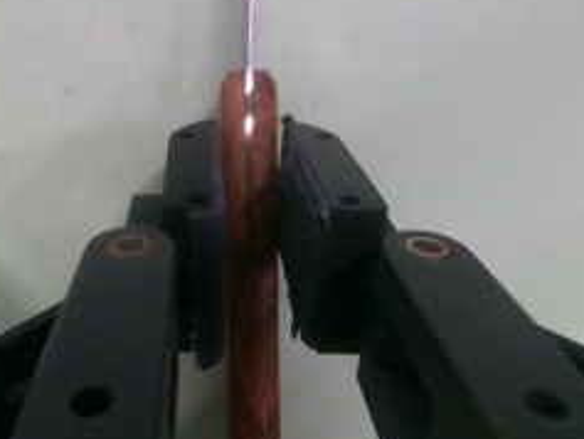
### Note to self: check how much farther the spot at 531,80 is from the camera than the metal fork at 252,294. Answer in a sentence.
Depth difference is 3.9 centimeters.

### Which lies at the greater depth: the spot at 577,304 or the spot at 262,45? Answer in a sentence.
The spot at 577,304 is further.

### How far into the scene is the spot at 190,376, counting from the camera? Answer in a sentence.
Its depth is about 11.3 centimeters.

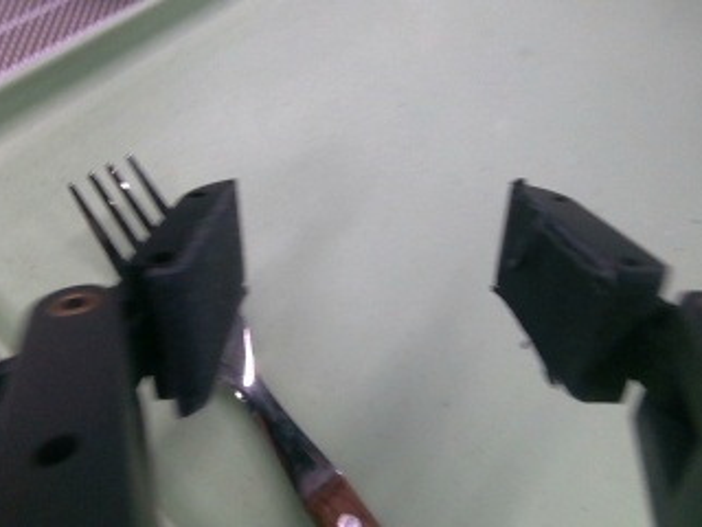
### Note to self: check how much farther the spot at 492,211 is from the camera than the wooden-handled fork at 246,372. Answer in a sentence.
Depth difference is 3.8 centimeters.

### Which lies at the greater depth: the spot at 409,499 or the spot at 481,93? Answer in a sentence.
The spot at 481,93 is further.

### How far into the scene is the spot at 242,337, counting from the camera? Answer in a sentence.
Its depth is about 13.9 centimeters.

